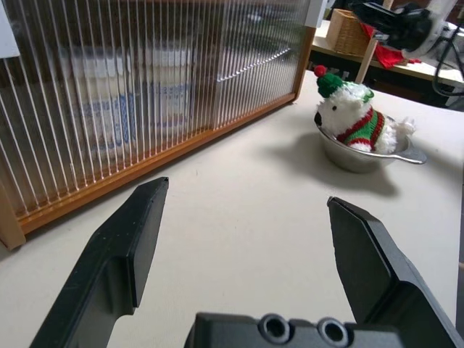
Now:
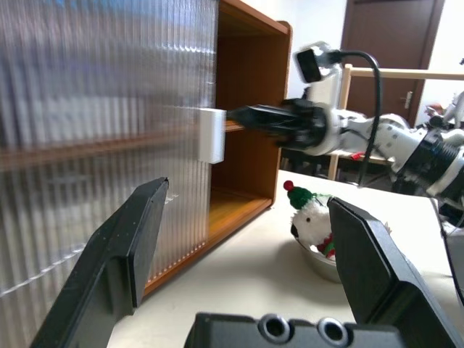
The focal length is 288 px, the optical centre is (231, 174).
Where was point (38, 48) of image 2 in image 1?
out of view
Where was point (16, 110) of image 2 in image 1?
out of view
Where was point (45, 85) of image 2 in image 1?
out of view
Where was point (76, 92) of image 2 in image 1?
out of view
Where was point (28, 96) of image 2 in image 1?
out of view
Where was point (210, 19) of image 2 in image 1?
out of view
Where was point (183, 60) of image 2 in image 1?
out of view
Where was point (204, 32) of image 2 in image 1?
out of view
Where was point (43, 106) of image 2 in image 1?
out of view
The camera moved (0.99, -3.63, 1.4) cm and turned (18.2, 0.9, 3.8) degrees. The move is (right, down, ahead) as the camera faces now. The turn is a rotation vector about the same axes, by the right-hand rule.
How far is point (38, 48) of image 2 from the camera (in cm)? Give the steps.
Match in image 1: out of view, so can't triangulate
Depth ≈ 17.3 cm
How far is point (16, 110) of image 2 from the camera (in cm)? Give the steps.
Match in image 1: out of view, so can't triangulate
Depth ≈ 17.0 cm
